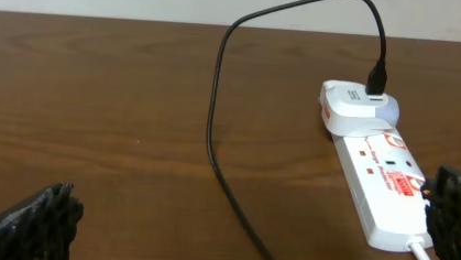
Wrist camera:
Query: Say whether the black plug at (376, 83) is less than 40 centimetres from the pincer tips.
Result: Yes
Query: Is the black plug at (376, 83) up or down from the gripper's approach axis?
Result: Down
